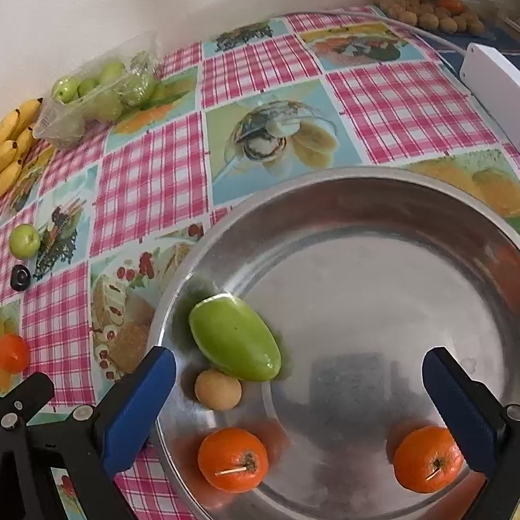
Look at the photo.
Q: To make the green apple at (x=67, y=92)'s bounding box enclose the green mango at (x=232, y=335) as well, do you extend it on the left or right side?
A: right
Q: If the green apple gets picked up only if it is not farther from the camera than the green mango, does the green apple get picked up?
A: no
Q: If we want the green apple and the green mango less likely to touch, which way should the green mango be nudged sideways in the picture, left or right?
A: right
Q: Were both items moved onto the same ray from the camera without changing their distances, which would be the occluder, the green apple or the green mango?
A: the green mango
